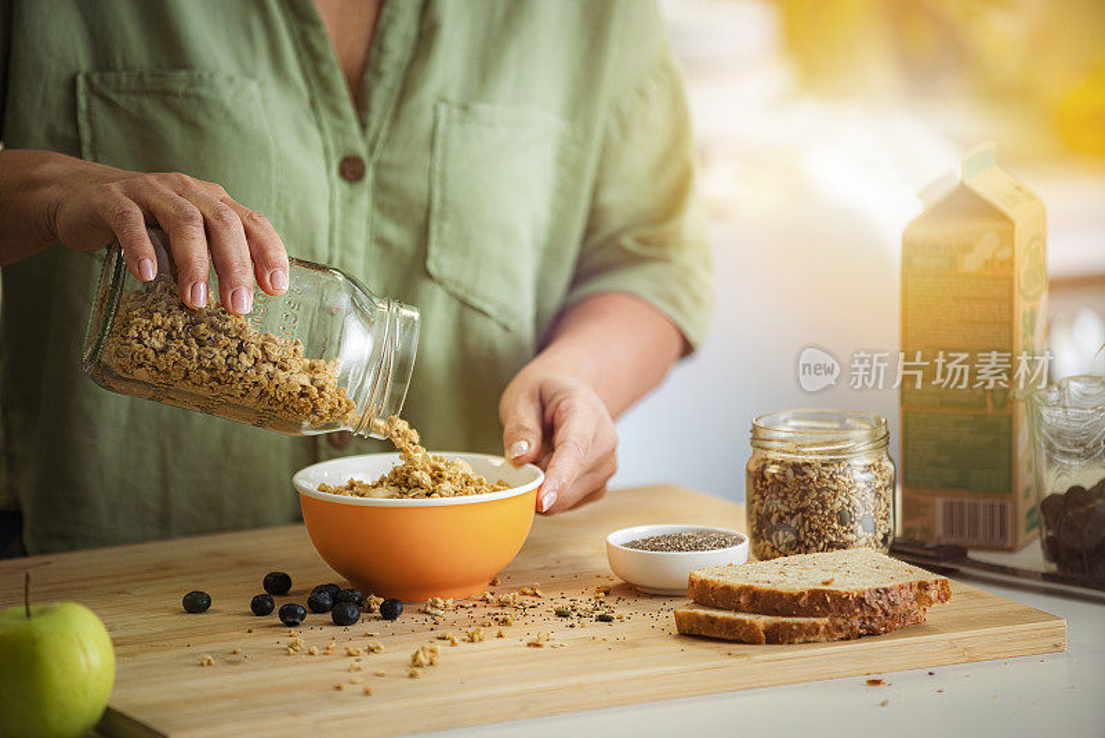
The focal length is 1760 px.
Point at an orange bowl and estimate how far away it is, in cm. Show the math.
Pixel: (419, 530)
Endpoints: (308, 527), (526, 530)
Size in the image = √((526 − 308)² + (530 − 527)²) = 218 px
Actual size ≈ 11.9 cm
Depth = focal length × actual size / size in the image = 1760 × 11.9 / 218 = 96.1 cm
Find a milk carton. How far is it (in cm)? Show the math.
Pixel: (973, 358)
Endpoints: (964, 543), (984, 145)
Size in the image = √((984 − 964)² + (543 − 145)²) = 399 px
Actual size ≈ 24.6 cm
Depth = focal length × actual size / size in the image = 1760 × 24.6 / 399 = 108.5 cm
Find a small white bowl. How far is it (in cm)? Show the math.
Pixel: (667, 561)
Endpoints: (609, 561), (747, 553)
Size in the image = √((747 − 609)² + (561 − 553)²) = 138 px
Actual size ≈ 7.6 cm
Depth = focal length × actual size / size in the image = 1760 × 7.6 / 138 = 96.9 cm
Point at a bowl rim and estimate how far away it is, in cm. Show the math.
Pixel: (416, 500)
Endpoints: (294, 487), (543, 481)
Size in the image = √((543 − 294)² + (487 − 481)²) = 249 px
Actual size ≈ 13.8 cm
Depth = focal length × actual size / size in the image = 1760 × 13.8 / 249 = 97.5 cm
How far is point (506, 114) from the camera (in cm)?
119.1
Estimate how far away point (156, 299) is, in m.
0.891
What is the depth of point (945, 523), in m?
1.104
